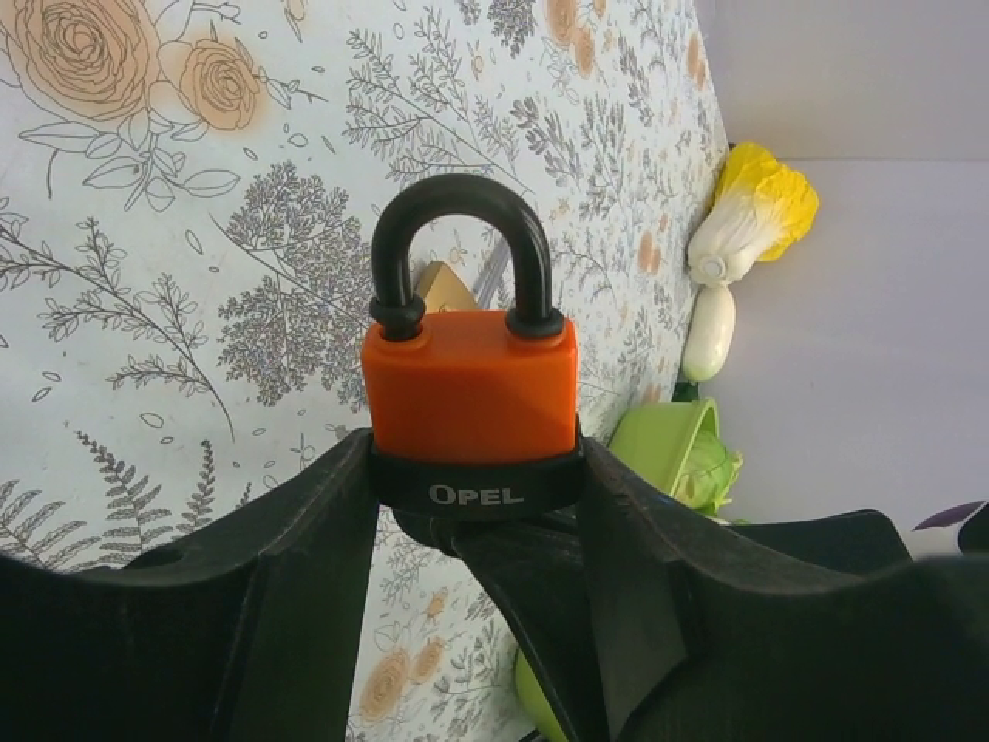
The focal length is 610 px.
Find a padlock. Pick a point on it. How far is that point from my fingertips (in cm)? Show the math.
Where the fingertips would meet: at (476, 450), depth ≈ 14.9 cm
Padlock: at (472, 390), depth ≈ 12.0 cm
Ahead = object depth - fingertip depth = 12.0 - 14.9 = -2.9 cm
Right of the fingertips ≈ -0.1 cm
Down from the fingertips ≈ -1.5 cm
Straight-line distance = √(ahead² + right² + down²) = √((-2.9)² + (-0.1)² + (-1.5)²) = 3.3 cm
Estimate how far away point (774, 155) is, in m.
0.803
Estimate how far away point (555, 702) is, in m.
0.162
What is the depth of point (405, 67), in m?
0.261
